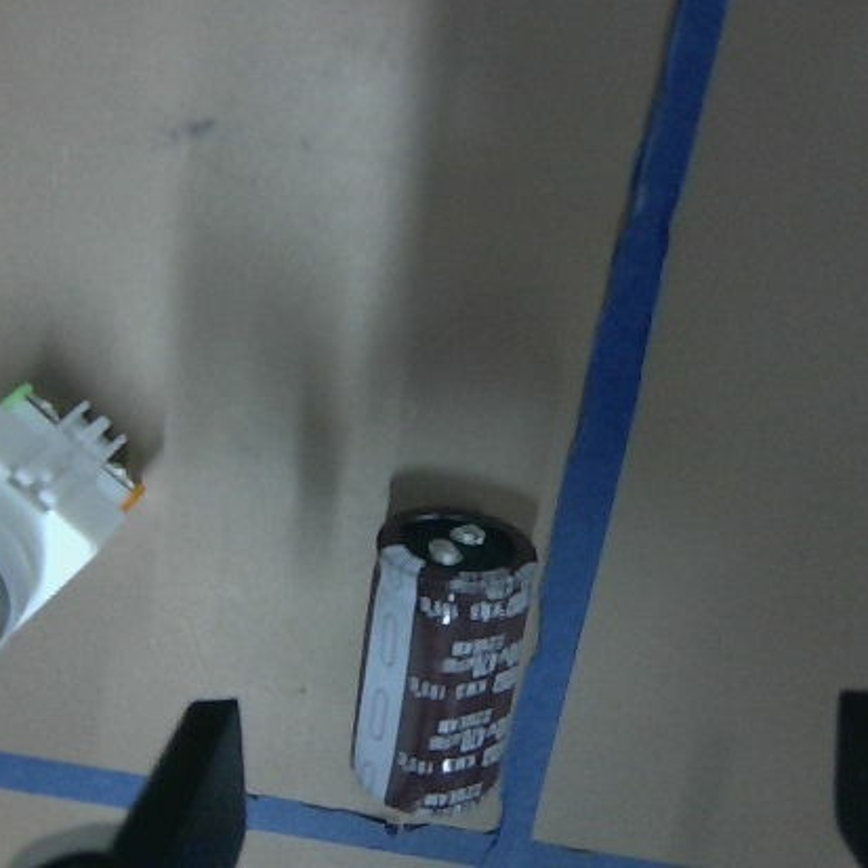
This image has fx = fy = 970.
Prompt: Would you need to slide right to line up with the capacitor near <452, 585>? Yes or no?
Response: no

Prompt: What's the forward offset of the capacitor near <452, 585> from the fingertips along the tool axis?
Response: 0.5 inches

